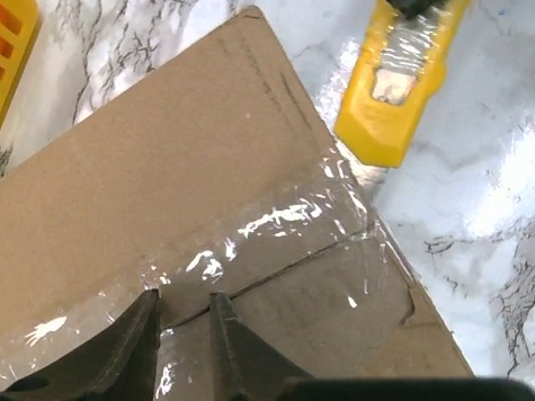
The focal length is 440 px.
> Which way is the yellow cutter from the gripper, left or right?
right
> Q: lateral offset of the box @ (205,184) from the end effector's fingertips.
0.7 cm right
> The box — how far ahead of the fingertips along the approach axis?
3.0 cm
